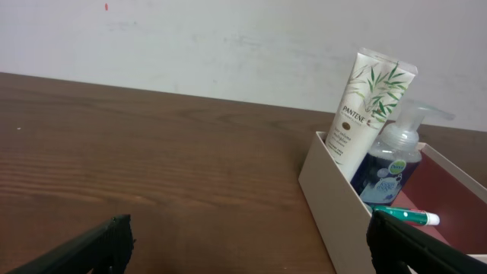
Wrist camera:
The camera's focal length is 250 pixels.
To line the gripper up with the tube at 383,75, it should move 148 mm right and 16 mm up.
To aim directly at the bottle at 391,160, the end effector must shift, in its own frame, down.
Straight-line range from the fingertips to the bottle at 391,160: 292 mm.
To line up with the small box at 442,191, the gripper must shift right.
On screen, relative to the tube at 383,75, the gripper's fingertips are lower.
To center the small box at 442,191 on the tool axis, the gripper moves 282 mm right and 150 mm down.
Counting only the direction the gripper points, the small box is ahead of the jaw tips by 208 mm.
